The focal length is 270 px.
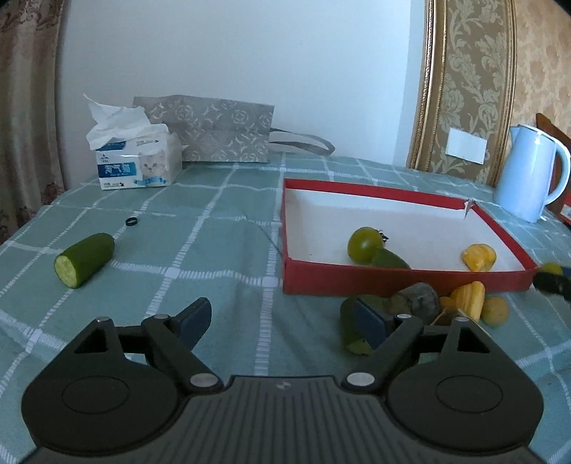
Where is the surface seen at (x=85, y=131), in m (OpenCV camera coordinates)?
(-0.740, -0.396, 0.734)

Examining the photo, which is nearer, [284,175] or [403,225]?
[403,225]

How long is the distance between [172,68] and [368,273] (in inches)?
32.87

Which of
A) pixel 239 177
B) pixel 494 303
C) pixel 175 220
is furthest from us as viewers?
pixel 239 177

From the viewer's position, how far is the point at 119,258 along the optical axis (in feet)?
0.758

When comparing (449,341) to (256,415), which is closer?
(256,415)

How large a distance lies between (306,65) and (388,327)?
2.613ft

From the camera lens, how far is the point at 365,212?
0.364m

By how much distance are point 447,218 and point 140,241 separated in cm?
43.9

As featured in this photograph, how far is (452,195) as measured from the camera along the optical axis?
508 millimetres

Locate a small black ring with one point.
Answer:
(131, 221)

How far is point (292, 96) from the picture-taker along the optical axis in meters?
0.725

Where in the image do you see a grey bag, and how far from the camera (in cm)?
(217, 130), 48.5 cm

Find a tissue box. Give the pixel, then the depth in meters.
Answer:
(137, 164), 0.362 meters

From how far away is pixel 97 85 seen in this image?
655mm

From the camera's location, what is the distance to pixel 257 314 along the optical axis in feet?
0.638

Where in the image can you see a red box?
(392, 278)

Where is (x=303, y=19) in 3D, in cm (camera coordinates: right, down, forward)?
(6.0, -65.1, 59.8)

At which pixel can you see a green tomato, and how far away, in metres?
(363, 245), 0.237 metres

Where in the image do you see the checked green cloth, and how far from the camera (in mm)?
[213,232], 288 mm

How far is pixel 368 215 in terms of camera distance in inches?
14.00

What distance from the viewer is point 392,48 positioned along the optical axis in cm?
63.4

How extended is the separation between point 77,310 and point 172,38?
83.7 cm
